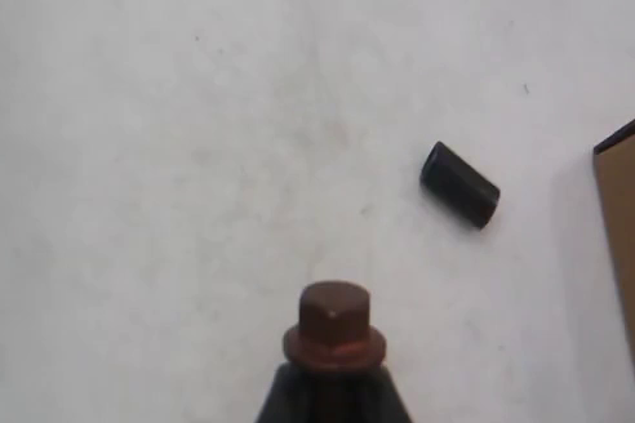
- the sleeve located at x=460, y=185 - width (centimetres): 1.9
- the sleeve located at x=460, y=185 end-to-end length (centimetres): 3.5
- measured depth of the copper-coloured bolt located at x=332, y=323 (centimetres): 10.1
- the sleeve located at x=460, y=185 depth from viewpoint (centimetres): 25.8
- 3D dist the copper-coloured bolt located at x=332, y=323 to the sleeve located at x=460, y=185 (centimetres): 16.9
